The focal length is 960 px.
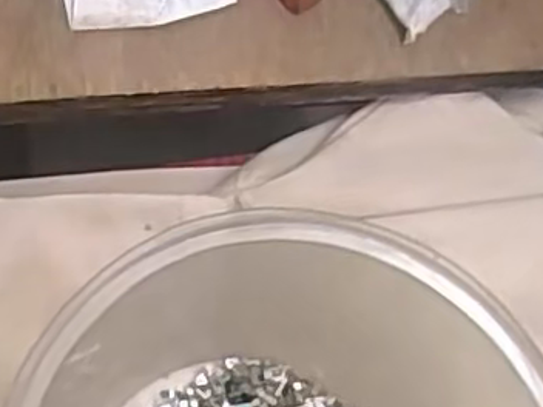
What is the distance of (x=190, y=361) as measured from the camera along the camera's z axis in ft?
1.010

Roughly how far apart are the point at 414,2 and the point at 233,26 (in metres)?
0.059

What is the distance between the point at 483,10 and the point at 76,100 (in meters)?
0.139

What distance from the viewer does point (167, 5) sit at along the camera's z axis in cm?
30.8

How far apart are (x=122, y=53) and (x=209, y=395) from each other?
4.38 inches

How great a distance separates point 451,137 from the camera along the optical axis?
345mm

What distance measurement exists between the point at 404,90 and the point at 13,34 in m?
0.132

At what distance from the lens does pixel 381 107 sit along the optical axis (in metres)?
0.339

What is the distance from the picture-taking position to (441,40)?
0.323m

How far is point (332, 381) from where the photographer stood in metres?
0.311

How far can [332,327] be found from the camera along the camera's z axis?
0.308 metres

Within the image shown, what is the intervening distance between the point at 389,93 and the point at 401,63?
2.0 cm

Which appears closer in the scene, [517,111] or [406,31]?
[406,31]

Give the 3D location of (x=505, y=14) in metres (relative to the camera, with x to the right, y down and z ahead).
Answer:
(0.078, -0.063, 0.328)

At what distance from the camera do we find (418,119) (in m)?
0.343

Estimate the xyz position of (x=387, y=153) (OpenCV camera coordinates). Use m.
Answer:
(0.040, -0.018, 0.337)

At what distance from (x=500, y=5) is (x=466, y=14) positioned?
13mm

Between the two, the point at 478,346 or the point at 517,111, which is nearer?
the point at 478,346

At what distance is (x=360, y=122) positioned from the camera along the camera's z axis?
0.336 meters

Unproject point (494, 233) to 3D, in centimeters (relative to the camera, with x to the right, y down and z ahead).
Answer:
(7.3, 0.9, 33.4)
